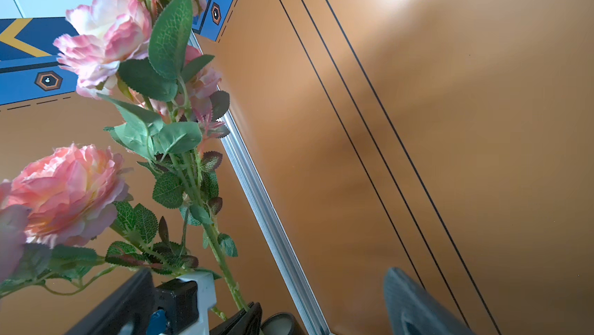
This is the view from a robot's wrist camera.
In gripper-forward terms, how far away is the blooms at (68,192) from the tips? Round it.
I'd say 6 cm.
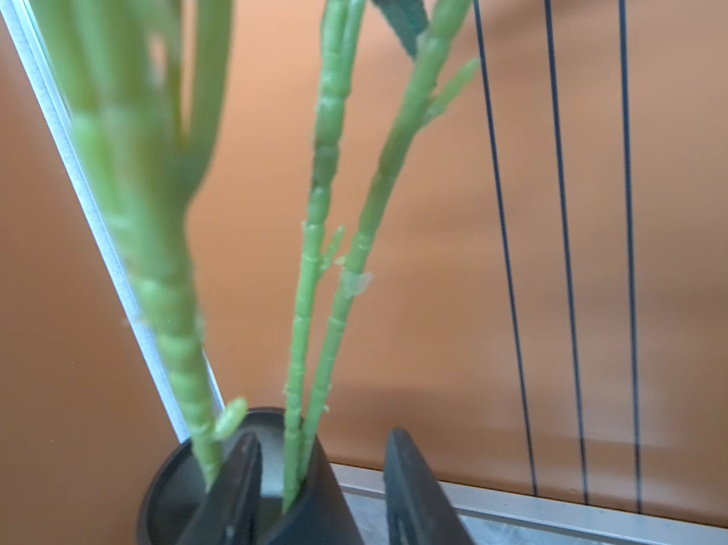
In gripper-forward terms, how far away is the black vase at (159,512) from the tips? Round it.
I'd say 3 cm.
